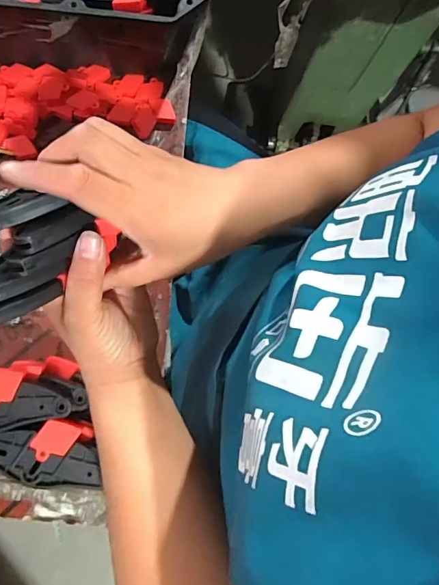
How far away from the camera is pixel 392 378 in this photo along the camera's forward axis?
0.187 m

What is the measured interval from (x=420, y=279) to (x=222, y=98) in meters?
1.406

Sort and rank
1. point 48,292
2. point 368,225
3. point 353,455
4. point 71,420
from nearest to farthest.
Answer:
point 353,455, point 368,225, point 48,292, point 71,420

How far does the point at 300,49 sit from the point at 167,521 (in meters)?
0.907

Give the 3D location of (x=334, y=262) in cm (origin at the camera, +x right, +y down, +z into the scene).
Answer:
(6.1, -2.0, 24.3)

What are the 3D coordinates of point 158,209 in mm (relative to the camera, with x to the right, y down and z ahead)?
(-35, -48, 235)

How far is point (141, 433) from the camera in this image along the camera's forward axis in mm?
301

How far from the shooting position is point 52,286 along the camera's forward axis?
262 millimetres

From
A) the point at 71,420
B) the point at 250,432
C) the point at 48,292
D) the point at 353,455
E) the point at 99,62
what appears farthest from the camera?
the point at 99,62

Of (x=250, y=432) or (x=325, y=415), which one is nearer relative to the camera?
(x=325, y=415)

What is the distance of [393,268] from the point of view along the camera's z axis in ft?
0.710

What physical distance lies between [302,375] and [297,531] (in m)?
0.060

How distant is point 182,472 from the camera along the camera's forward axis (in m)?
0.309

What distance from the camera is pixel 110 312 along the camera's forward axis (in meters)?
0.279

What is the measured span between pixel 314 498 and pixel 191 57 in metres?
0.561

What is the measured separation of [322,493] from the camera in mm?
170

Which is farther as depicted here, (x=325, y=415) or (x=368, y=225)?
(x=368, y=225)

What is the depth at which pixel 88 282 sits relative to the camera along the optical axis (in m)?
0.251

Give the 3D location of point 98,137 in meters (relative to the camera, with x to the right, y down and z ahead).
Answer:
(-0.070, -0.090, 0.229)

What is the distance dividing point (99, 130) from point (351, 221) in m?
0.153

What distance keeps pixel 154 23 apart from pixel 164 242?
0.963ft

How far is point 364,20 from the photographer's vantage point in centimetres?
72.9

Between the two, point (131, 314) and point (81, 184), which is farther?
point (131, 314)
